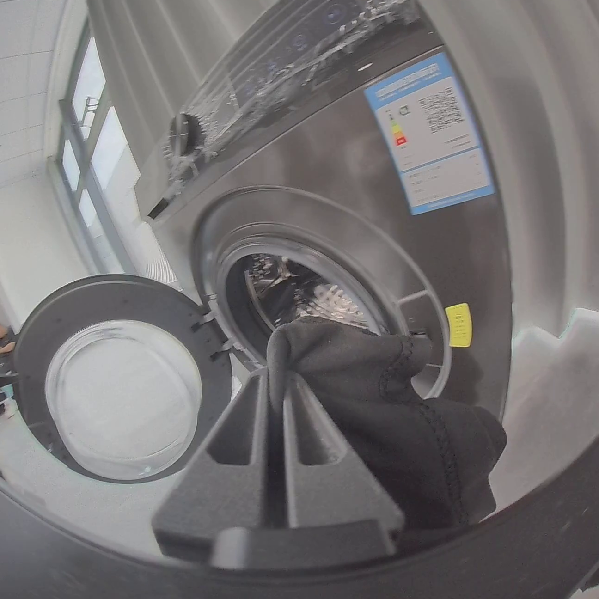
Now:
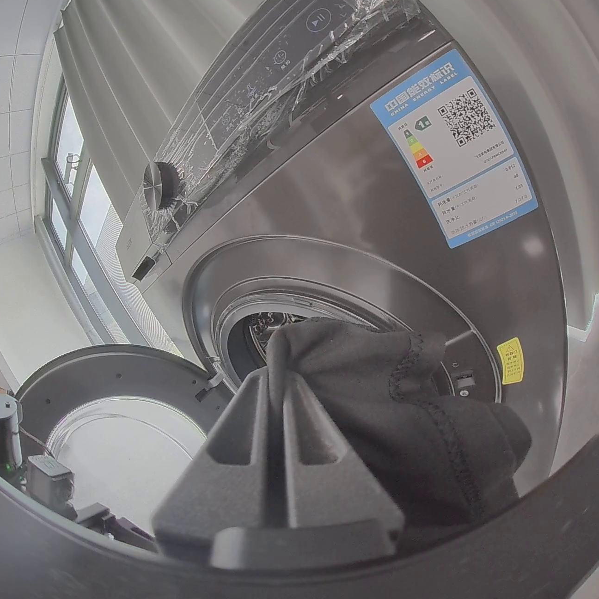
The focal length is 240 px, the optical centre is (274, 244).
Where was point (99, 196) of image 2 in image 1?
[112, 140]
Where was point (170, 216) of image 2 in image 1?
[190, 163]
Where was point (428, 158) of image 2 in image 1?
[404, 139]
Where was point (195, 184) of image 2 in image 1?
[216, 137]
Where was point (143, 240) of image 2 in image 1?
[162, 182]
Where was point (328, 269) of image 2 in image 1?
[316, 220]
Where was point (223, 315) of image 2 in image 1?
[224, 255]
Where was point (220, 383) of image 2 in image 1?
[214, 319]
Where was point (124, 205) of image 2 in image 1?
[141, 149]
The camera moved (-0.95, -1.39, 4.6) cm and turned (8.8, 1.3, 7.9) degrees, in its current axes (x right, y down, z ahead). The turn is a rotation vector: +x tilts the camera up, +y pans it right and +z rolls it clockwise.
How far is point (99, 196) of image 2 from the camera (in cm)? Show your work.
In image 1: (112, 140)
Lens distortion: too large to triangulate
Depth by eye ≈ 179.1 cm
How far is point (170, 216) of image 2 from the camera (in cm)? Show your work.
In image 1: (190, 163)
Lens distortion: small
With the camera's turn undone = (190, 163) rotated by (-8.8, -1.3, -7.9) degrees = (179, 214)
Disparity in x = 179 - 170 = 9 px, too small to triangulate
Depth by eye ≈ 27.4 cm
